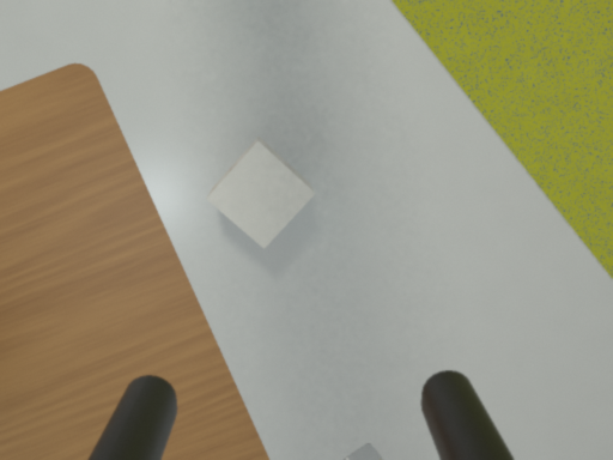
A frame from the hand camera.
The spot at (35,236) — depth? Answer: 428 millimetres.
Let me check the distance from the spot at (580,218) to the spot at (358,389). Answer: 1042 millimetres.
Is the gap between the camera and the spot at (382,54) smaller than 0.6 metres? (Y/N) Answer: Y.
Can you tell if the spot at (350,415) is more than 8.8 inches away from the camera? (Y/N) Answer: Y.
